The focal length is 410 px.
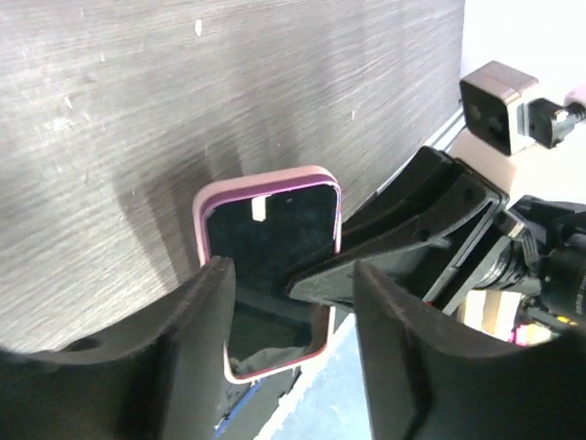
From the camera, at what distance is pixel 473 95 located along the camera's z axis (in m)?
0.226

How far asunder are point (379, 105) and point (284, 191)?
250 millimetres

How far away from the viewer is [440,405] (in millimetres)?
58

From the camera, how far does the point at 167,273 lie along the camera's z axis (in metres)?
0.226

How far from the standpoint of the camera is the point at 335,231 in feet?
0.733

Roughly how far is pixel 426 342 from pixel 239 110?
205 millimetres

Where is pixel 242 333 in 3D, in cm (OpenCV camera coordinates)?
(-2.9, 6.4, 23.4)

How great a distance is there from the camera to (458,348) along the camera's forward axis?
0.216 ft

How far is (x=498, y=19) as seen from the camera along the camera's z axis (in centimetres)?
58.9

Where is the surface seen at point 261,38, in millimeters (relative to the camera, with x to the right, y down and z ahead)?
(-20, -112, 250)

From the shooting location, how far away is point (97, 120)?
177mm

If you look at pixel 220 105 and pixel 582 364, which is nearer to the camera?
pixel 582 364

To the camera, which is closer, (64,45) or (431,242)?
(64,45)

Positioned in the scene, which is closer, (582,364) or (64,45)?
(582,364)

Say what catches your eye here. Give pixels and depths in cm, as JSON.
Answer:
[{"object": "dark screen", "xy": [273, 243], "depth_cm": 20.9}, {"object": "pink phone case", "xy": [209, 206], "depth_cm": 18.4}]

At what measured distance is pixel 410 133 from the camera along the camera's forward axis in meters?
0.493

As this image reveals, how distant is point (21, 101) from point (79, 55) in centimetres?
3.0

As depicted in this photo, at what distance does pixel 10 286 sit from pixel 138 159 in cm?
7.5
